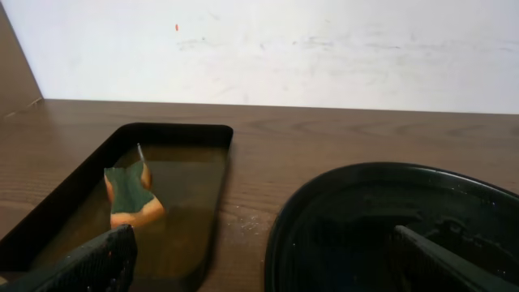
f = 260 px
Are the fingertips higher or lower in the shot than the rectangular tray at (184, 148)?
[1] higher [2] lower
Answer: 2
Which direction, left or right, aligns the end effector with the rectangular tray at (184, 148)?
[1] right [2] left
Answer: 2
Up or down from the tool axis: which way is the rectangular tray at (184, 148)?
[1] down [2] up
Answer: 1
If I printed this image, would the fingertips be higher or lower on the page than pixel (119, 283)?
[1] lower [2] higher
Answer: 2
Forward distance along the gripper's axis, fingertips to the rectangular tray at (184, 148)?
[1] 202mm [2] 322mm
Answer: 2
